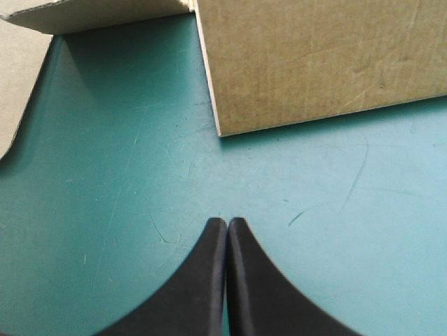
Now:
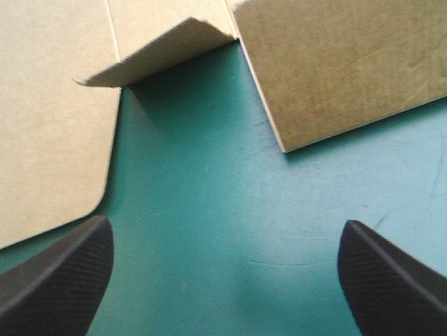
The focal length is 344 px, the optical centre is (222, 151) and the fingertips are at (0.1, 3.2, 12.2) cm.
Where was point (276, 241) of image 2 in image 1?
[194, 224]
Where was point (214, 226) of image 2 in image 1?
[131, 201]
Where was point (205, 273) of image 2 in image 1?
[112, 248]
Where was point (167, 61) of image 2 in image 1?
[113, 16]
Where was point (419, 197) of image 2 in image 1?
[336, 198]
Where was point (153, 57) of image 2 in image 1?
[96, 7]
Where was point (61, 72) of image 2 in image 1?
out of view
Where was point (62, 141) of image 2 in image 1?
out of view
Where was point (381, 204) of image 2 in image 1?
[301, 201]
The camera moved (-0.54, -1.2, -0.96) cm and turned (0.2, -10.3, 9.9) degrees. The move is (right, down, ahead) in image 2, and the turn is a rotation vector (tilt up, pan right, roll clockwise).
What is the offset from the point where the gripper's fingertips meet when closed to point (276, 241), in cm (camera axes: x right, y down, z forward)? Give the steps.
In image 1: (194, 224)
Lens distortion: small
With the camera's turn undone = (194, 224) rotated by (-0.2, 10.3, -9.9) degrees = (269, 224)
Parallax in y = 224 − 241 = -17 px
Pixels from centre = 224 − 151 = 73 px
Depth = (focal length × move down − pixels from centre × move ahead) ÷ parallax = (344 × (-1.2) − 73 × (-0.96)) ÷ (-17) = (-412.8 − (-70.08)) ÷ (-17) = -342.72 ÷ (-17) = 20.2 cm
Right of the camera = (x − centre x) × depth ÷ focal length = (276 − 222) × 20.2 ÷ 344 = 3.2 cm
Down from the camera = (y − centre y) × depth ÷ focal length = (241 − 151) × 20.2 ÷ 344 = 5.3 cm
Offset = (right, down, depth) − fingertips = (3.2, 5.3, 20.2) − (0.1, 3.2, 12.2) = (3.1, 2.1, 8.0) cm
Would the fingertips close on that exact spot? no
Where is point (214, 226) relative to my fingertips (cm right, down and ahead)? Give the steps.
In image 1: (131, 201)
Lens distortion: small
With the camera's turn undone = (131, 201) rotated by (-0.2, 10.3, -9.9) degrees = (204, 210)
Parallax in y = 210 − 226 = -16 px
Pixels from centre = 210 − 151 = 59 px
Depth = (focal length × move down − pixels from centre × move ahead) ÷ parallax = (344 × (-1.2) − 59 × (-0.96)) ÷ (-16) = (-412.8 − (-56.64)) ÷ (-16) = -356.16 ÷ (-16) = 22.3 cm
Right of the camera = (x − centre x) × depth ÷ focal length = (214 − 222) × 22.3 ÷ 344 = -0.5 cm
Down from the camera = (y − centre y) × depth ÷ focal length = (226 − 151) × 22.3 ÷ 344 = 4.9 cm
Offset = (right, down, depth) − fingertips = (-0.5, 4.9, 22.3) − (0.1, 3.2, 12.2) = (-0.6, 1.7, 10.1) cm
Would the fingertips close on that exact spot? no
